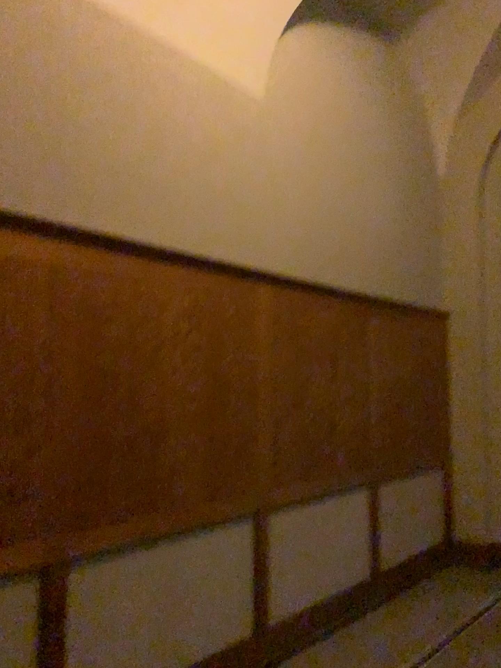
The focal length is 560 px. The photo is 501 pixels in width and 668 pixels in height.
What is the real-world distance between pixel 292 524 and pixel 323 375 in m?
0.94

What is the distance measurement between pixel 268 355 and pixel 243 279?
1.55ft

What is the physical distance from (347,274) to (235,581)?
83.4 inches

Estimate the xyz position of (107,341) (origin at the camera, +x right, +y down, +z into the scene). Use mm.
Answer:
(-624, 66, 2443)

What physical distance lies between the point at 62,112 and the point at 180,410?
1.44 metres

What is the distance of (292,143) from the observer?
357cm

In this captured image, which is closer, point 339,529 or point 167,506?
point 167,506

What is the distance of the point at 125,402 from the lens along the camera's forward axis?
2.50 m

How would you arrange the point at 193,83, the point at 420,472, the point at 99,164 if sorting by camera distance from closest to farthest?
the point at 99,164 → the point at 193,83 → the point at 420,472

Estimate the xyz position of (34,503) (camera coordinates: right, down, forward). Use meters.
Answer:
(-0.84, 0.69, 2.17)

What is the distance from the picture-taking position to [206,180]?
2.99m

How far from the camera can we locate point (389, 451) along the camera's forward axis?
13.8 ft

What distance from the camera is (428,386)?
4.76 m

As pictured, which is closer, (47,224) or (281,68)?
(47,224)

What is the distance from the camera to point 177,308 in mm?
2762

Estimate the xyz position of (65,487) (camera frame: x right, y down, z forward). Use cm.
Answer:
(-75, 66, 227)

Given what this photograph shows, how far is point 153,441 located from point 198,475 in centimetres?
35

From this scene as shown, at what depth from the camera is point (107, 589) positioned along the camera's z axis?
2408mm

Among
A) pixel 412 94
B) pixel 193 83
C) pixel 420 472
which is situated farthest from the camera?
pixel 412 94

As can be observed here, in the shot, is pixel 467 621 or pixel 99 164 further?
pixel 467 621

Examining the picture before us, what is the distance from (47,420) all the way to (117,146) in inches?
50.0

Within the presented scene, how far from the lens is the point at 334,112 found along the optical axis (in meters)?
3.95

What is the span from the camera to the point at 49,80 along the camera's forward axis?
2.34m
